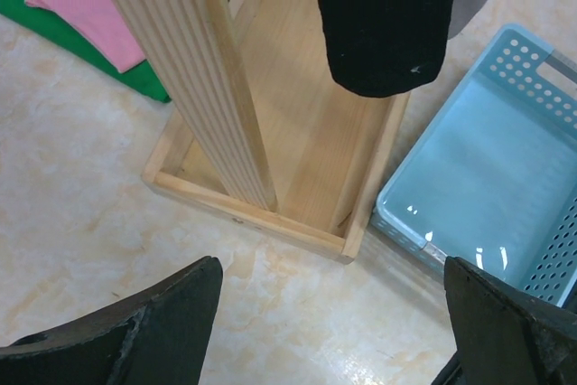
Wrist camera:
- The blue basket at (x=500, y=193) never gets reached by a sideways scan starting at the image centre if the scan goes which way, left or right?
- left
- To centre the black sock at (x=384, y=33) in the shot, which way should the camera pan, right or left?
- right
